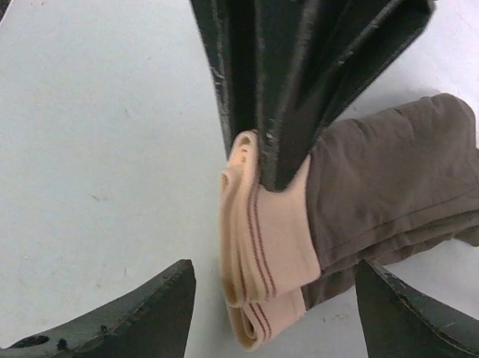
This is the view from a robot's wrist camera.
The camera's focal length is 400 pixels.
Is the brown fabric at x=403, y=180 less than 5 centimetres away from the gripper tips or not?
No

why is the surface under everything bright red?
it isn't, it's pale grey

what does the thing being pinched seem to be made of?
soft fabric

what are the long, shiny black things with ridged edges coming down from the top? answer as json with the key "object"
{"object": "gripper fingers"}

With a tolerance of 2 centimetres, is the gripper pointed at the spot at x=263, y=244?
Yes

